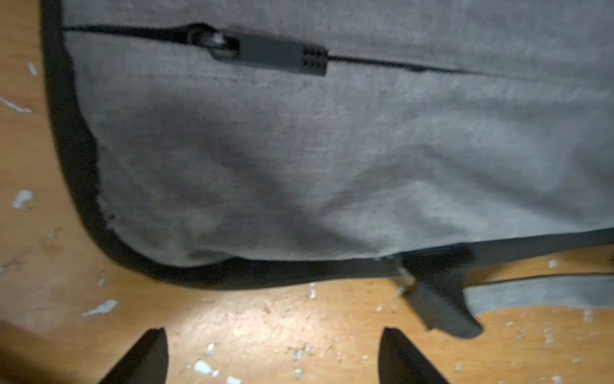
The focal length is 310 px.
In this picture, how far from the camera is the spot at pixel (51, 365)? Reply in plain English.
From the lens, the spot at pixel (51, 365) is about 10 cm away.
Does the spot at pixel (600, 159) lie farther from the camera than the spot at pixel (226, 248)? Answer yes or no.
yes
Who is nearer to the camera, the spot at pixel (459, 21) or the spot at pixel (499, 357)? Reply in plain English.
In the depth comparison of the spot at pixel (459, 21) and the spot at pixel (499, 357), the closer one is the spot at pixel (459, 21).
